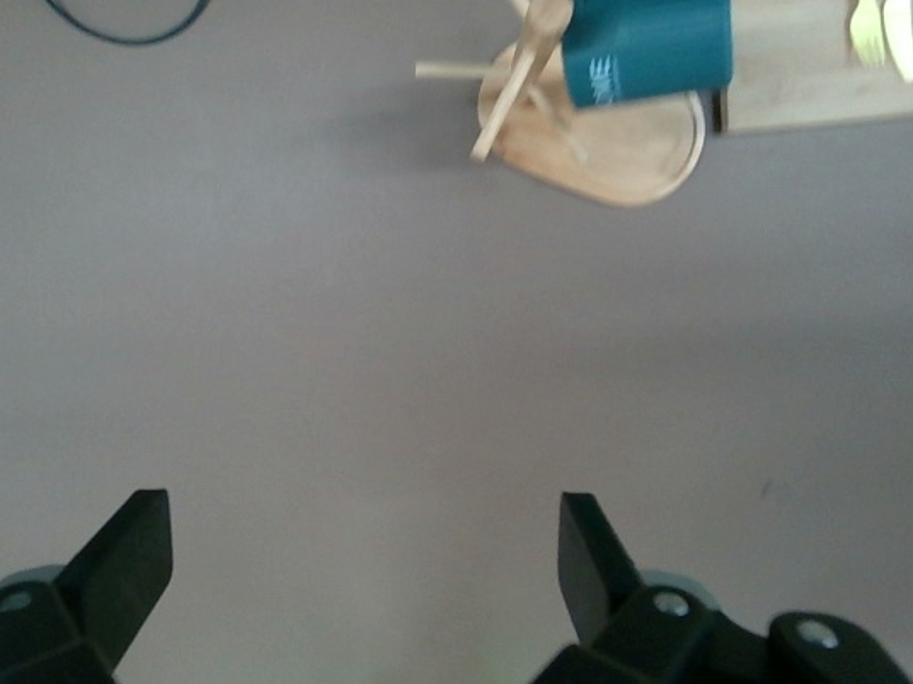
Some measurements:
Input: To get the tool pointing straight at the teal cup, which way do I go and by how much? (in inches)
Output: 6.1 right; 7.5 up
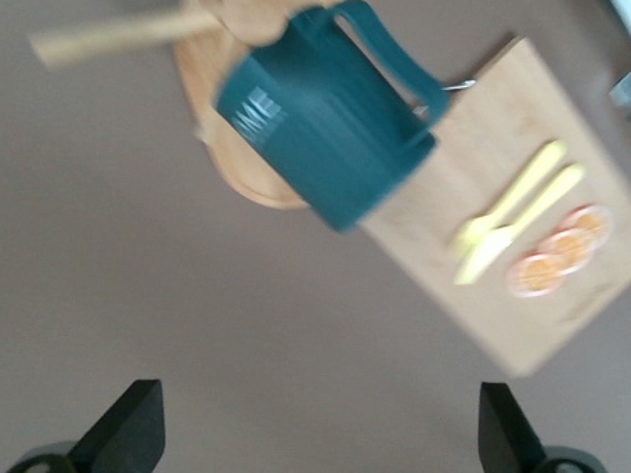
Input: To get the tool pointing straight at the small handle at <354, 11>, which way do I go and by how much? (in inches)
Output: 0.4 right; 5.8 up
